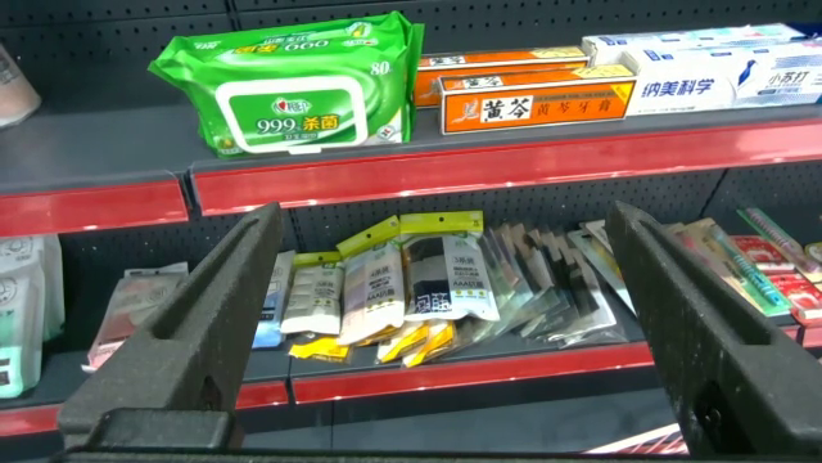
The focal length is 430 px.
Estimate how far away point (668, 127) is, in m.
0.422
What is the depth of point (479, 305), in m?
0.658
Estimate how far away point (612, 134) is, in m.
0.414
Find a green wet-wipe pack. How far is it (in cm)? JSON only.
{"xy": [298, 89], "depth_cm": 33.5}
